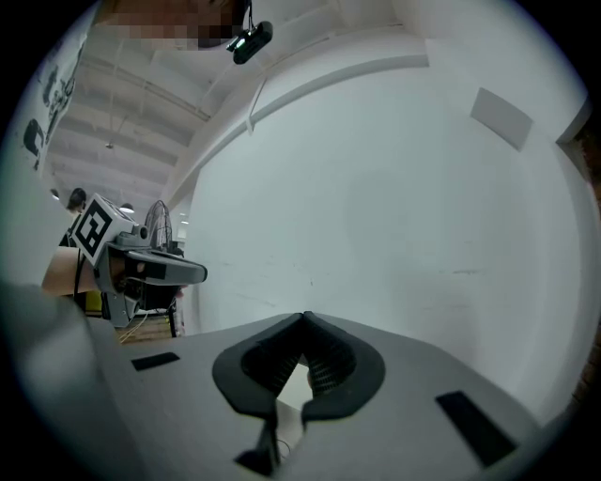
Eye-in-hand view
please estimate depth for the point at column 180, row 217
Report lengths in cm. About 336.8 cm.
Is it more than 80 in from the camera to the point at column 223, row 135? No.
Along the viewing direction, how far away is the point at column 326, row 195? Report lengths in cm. About 52.2 cm.
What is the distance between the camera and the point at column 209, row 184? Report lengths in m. About 1.191 m.
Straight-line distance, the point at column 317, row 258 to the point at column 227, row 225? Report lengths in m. About 0.672 m.
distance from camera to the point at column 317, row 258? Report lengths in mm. About 504 mm.
